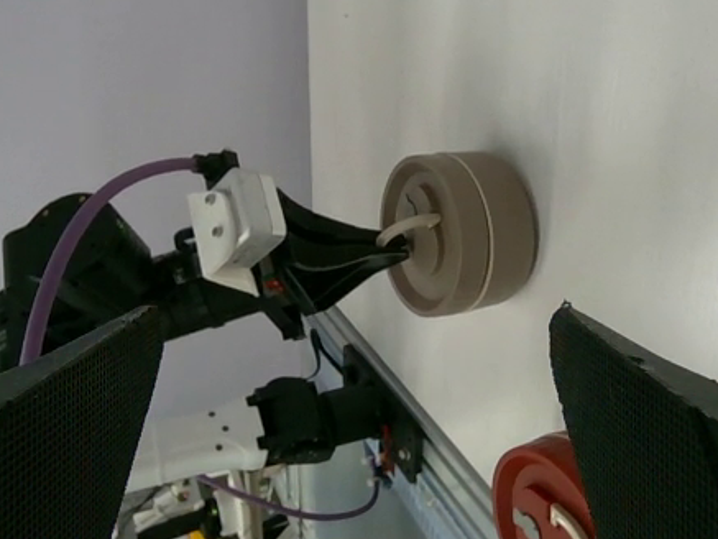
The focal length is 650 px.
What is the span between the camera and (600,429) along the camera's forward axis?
0.118 meters

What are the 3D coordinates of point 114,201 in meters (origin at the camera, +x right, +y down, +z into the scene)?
(-0.324, -0.091, 0.850)

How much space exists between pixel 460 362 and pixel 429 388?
79 millimetres

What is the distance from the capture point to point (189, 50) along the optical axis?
811 mm

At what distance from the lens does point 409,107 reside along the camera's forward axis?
0.571 metres

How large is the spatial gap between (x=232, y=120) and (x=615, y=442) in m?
0.819

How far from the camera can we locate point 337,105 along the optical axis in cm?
73.9

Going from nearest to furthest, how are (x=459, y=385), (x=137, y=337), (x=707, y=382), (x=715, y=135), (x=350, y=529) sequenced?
(x=707, y=382) → (x=137, y=337) → (x=715, y=135) → (x=459, y=385) → (x=350, y=529)

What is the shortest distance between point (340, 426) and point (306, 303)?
31.5 centimetres

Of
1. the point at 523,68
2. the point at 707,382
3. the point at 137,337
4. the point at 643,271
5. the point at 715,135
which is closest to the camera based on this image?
the point at 707,382

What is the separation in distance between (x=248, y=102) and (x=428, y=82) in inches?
15.65

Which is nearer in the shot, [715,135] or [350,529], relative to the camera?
[715,135]

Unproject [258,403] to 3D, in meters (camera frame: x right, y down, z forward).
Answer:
(-0.105, 0.140, 0.689)

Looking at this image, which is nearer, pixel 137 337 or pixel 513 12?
pixel 137 337

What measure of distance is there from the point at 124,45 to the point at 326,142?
0.907ft

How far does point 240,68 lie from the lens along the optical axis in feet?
2.768

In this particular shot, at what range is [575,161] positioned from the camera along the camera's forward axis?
38.5 centimetres

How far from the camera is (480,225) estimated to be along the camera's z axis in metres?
0.425

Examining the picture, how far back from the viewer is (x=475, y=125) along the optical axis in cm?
47.9

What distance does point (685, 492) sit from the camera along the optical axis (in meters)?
0.088

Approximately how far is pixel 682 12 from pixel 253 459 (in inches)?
21.65

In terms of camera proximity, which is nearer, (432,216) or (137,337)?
(137,337)

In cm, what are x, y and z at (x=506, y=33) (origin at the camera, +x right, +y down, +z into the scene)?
(10.0, -15.9, 42.3)
